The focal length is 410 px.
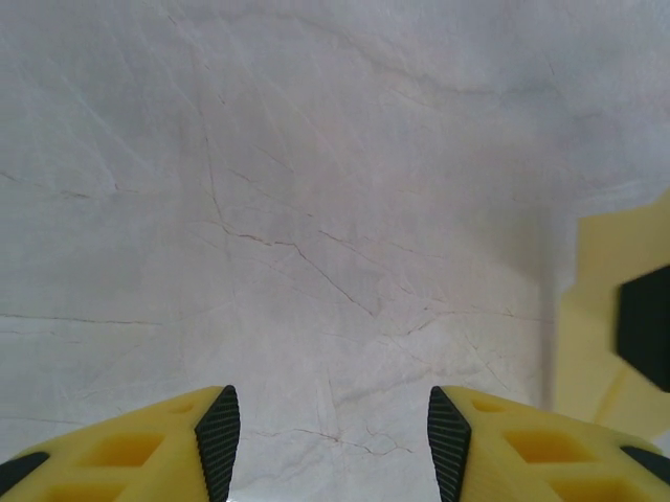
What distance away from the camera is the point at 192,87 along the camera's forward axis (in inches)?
7.27

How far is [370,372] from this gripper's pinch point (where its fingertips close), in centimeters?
13.6

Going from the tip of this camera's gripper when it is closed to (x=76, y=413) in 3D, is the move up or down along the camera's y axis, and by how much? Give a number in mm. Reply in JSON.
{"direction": "down", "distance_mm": 28}

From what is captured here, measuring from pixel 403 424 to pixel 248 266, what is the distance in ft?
0.418

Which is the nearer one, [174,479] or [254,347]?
[174,479]

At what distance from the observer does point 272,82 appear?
0.204m

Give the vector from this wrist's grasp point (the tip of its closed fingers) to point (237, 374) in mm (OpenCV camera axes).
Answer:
(-43, 21, 96)

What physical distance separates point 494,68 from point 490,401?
0.270 meters

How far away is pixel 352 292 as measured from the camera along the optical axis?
8.66 inches

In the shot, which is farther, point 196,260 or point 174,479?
point 196,260

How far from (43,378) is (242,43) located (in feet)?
0.552

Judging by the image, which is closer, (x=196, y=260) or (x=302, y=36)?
(x=196, y=260)

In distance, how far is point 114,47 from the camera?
17.0cm

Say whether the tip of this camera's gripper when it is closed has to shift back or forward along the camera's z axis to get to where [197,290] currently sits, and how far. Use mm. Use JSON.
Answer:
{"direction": "forward", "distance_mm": 89}

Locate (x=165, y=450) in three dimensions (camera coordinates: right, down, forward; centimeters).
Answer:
(-2.6, 3.1, 6.5)

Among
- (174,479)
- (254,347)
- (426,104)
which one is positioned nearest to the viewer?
(174,479)

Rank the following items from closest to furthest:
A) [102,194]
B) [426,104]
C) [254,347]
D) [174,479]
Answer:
1. [174,479]
2. [102,194]
3. [254,347]
4. [426,104]

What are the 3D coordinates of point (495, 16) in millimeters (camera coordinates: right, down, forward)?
(117, -166, 286)

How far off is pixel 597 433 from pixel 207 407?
0.223 ft

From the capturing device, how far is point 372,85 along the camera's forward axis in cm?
23.3

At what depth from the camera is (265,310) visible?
7.74 inches

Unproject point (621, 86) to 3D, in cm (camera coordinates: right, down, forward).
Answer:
(26.2, -14.9, 36.4)

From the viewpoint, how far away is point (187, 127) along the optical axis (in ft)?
0.601

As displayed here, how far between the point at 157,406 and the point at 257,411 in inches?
4.82

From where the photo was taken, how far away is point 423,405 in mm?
240

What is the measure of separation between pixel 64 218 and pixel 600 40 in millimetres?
424

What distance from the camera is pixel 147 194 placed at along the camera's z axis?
17.4 cm
